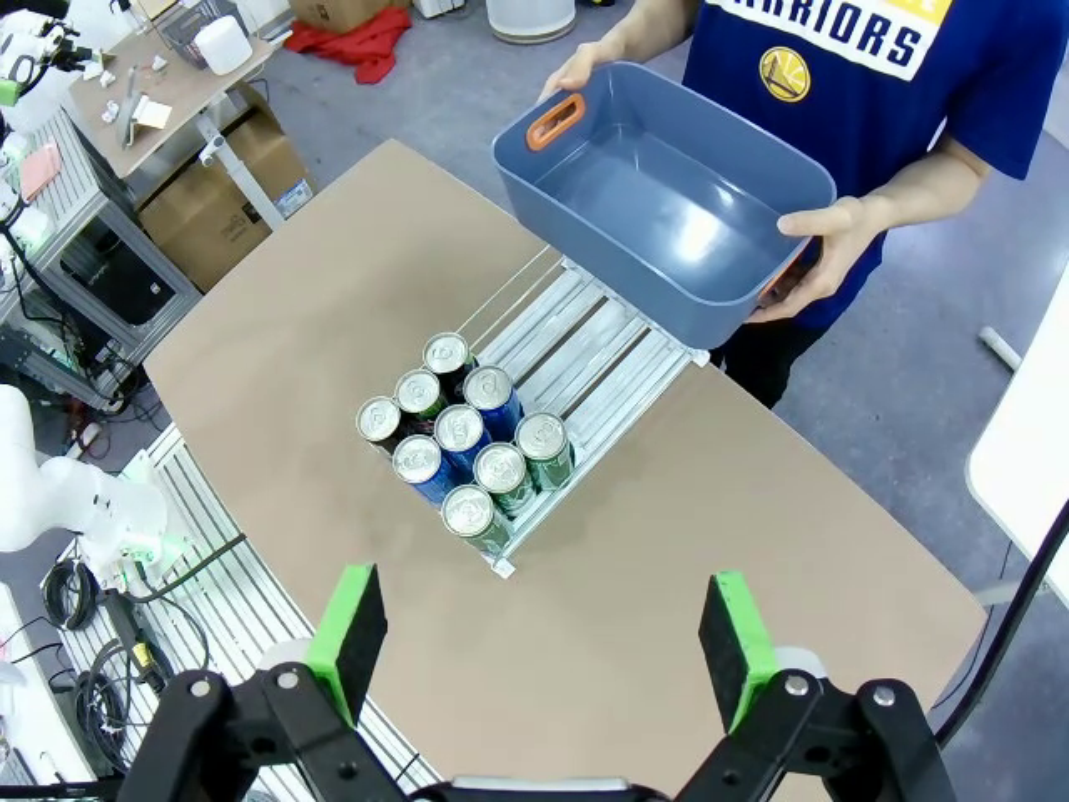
How wide should I open the fingers to get around the green can at [543, 441]?
44 millimeters
Looking at this photo, what's the depth of the green can at [543, 441]?
601 millimeters
What's the camera's distance to the blue can at [488, 385]?
631 millimeters
